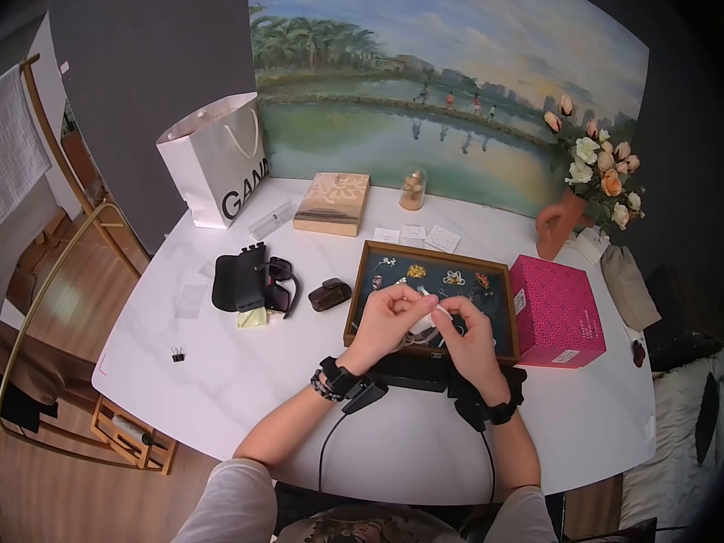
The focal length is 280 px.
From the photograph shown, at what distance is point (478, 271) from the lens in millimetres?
637

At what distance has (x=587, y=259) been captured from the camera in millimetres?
727

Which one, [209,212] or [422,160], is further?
[422,160]

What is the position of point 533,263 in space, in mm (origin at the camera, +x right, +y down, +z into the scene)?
(394, -22, 547)

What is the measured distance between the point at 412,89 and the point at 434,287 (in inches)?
20.52

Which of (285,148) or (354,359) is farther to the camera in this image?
(285,148)

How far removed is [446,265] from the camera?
2.120ft

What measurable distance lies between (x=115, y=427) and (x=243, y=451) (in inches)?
44.27

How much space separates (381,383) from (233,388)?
292 millimetres

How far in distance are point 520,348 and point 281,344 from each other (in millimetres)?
487

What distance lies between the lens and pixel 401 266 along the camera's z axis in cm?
63.3

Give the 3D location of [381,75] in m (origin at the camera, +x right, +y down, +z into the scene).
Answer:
(0.065, -0.525, 0.608)

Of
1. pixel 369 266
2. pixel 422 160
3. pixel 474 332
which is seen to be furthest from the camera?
pixel 422 160

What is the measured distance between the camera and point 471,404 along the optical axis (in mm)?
353

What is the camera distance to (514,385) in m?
0.465

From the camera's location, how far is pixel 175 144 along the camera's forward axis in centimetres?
52.5

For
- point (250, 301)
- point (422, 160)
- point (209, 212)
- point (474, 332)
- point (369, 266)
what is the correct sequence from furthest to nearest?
point (422, 160) > point (209, 212) > point (369, 266) > point (250, 301) > point (474, 332)

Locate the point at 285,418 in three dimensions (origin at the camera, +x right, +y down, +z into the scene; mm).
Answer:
(-104, 205, 339)

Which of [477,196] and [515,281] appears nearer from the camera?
[515,281]

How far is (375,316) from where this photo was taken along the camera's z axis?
1.187ft

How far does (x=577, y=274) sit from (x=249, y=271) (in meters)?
0.806

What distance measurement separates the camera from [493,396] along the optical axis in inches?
12.33

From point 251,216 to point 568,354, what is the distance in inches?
34.68
